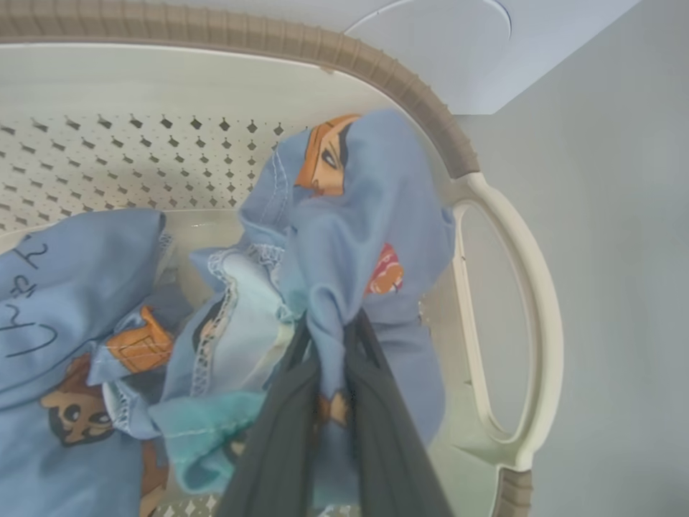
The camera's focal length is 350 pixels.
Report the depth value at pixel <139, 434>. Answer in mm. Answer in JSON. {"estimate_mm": 158}
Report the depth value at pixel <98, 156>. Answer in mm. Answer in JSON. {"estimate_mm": 169}
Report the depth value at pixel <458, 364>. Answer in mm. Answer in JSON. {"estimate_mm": 150}
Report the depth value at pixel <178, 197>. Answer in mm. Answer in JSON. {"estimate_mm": 208}
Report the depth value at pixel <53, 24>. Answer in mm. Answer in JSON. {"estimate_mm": 115}
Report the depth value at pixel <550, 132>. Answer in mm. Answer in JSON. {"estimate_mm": 323}
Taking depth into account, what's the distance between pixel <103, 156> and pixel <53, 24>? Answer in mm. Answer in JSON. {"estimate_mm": 65}
